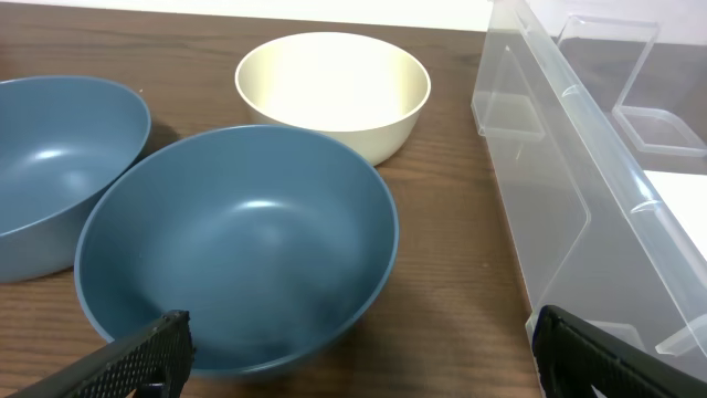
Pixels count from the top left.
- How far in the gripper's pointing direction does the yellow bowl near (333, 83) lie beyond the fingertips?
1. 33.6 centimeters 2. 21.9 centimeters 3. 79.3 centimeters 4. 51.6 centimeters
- 1
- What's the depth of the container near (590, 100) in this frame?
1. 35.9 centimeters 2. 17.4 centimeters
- 2
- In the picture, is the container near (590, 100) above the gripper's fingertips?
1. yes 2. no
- 1
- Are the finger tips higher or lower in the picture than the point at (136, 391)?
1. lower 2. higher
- 2
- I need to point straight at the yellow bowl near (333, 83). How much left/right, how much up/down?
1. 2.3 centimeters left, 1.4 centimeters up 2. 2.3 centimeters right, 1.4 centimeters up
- 1
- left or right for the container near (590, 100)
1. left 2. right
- 2
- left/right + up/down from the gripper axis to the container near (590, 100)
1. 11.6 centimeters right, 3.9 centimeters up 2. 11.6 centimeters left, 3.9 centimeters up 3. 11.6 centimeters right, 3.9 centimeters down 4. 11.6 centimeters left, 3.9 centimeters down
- 1
